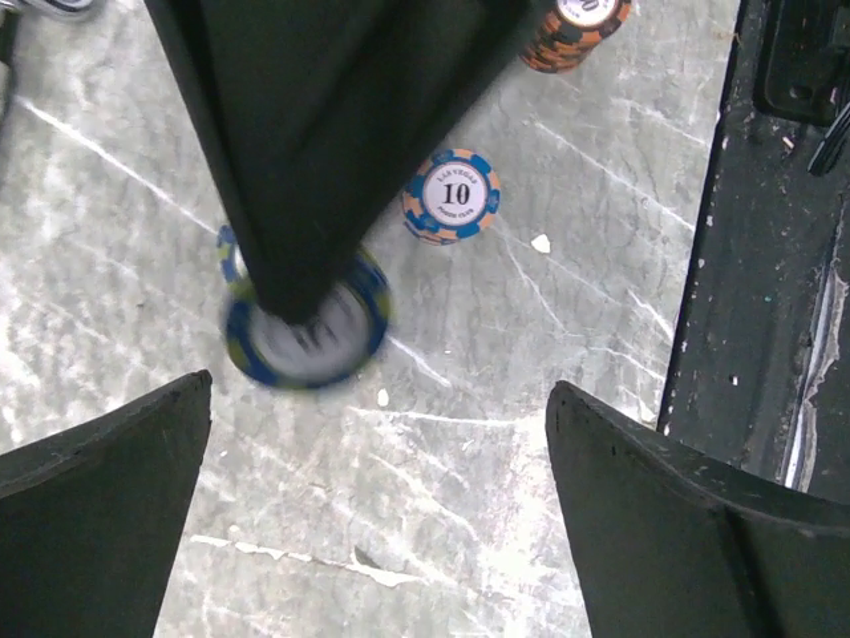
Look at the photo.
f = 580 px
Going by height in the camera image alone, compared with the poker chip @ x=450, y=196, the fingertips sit lower.
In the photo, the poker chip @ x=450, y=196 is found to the right of the gripper.
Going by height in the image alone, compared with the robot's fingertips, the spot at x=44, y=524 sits lower.
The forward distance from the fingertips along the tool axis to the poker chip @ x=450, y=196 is 4.9 inches.
